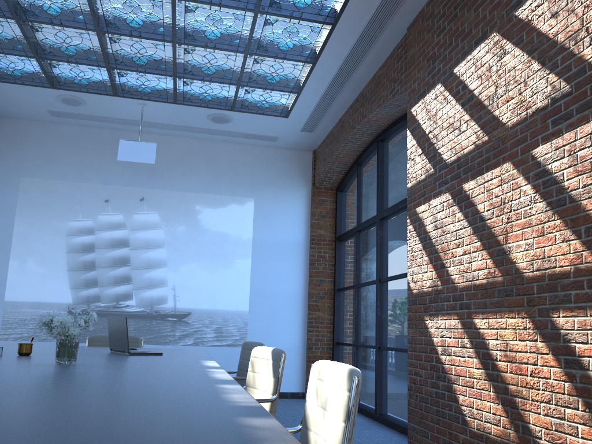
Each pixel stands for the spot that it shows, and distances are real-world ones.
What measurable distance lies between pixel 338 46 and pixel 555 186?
10.7 feet

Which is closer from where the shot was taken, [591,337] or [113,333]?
[591,337]

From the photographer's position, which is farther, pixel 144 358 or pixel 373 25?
pixel 373 25

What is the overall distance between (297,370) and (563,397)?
560 cm

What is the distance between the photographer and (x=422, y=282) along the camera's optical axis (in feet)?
14.2

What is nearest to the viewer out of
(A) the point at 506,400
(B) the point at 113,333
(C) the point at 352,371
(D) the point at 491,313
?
(C) the point at 352,371

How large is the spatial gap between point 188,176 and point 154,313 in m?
2.19

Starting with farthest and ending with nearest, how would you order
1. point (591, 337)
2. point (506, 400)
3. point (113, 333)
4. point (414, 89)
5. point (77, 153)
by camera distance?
point (77, 153), point (414, 89), point (113, 333), point (506, 400), point (591, 337)

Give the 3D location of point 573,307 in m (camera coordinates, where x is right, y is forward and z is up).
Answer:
(1.43, 2.64, -0.34)

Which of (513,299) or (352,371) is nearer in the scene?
(352,371)

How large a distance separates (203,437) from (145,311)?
22.6ft

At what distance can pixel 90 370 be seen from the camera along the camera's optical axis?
8.03 ft

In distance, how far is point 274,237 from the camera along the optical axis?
324 inches

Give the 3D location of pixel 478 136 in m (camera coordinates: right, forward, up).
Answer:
(1.30, 3.64, 0.75)

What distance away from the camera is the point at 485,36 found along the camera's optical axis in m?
3.64

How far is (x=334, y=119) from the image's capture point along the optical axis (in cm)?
726

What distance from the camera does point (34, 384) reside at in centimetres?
185

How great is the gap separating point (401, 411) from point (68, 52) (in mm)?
5455

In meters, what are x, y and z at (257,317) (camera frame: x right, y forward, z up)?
(-0.60, 7.96, -1.16)

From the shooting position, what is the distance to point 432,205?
4.25 m

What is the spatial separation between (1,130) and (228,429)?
7.94m

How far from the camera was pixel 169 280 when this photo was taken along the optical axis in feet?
25.4

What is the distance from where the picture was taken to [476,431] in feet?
11.2
